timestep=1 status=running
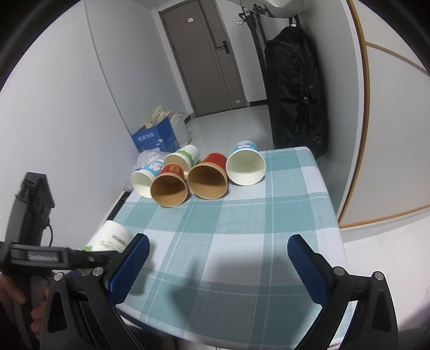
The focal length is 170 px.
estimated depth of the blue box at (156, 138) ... 125.4 centimeters
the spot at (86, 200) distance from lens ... 82.7 centimeters
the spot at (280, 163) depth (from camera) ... 32.9 centimeters
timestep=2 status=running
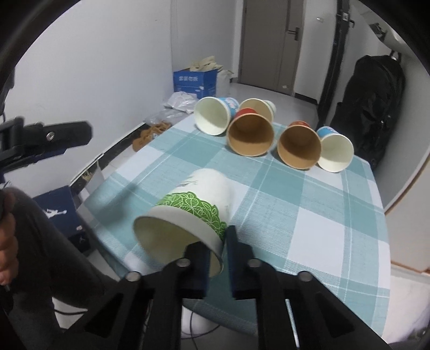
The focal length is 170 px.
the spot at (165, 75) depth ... 102.1 centimeters
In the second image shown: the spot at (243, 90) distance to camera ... 191.9 centimeters
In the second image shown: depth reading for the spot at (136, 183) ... 20.6 centimeters
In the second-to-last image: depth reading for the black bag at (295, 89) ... 33.4 centimeters
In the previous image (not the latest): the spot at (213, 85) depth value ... 214.9 centimeters
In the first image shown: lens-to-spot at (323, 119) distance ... 37.5 centimeters
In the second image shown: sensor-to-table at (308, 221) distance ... 17.7 centimeters
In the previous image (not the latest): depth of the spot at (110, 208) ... 101.6 centimeters
